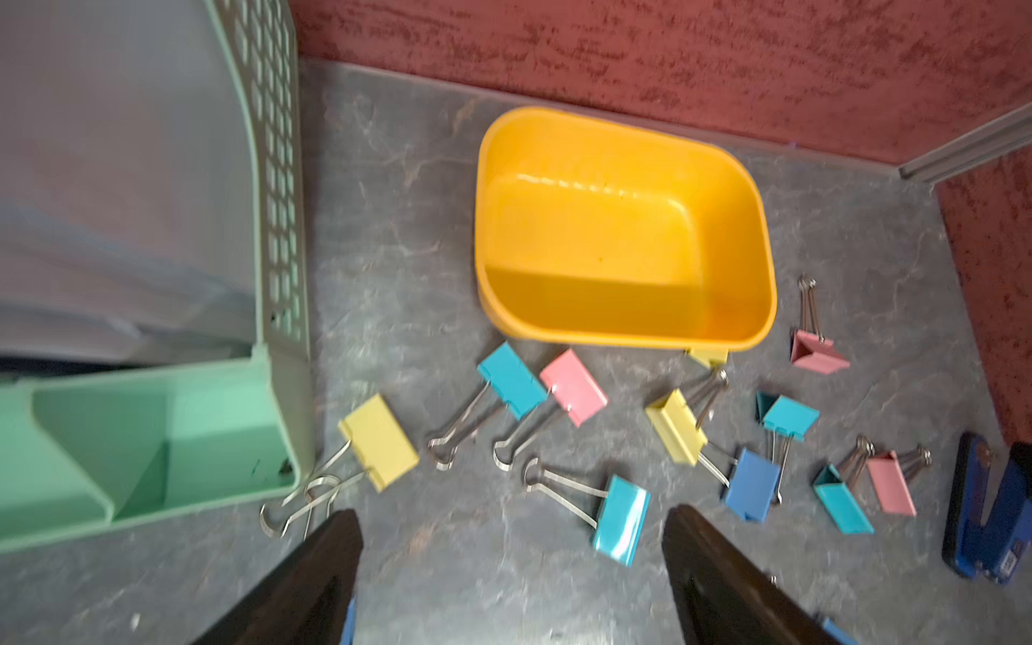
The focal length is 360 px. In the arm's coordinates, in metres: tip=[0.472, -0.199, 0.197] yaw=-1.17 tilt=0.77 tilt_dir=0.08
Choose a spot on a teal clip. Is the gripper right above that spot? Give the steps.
Teal clip: at (620, 522)
Going straight down, the gripper lands at: (441, 457)
Offset right in the picture ≈ 0.132 m
Offset up in the picture ≈ -0.045 m
Picture right, in the arm's axes = (cos(yaw), sin(yaw)) = (cos(-1.17), sin(-1.17)) = (0.390, -0.921)
Picture up, in the arm's axes = (-sin(yaw), cos(yaw)) = (0.921, 0.390)
Move = offset right * picture right + offset up * picture up = 0.132 * (0.390, -0.921) + (-0.045) * (0.921, 0.390) = (0.010, -0.139) m
New position = tip + move = (0.472, -0.199) + (0.010, -0.139) = (0.482, -0.338) m
Length of the move = sqrt(0.010^2 + (-0.139)^2) = 0.139 m
Lined up (within 0.02 m)? 0.139 >= 0.02, so no
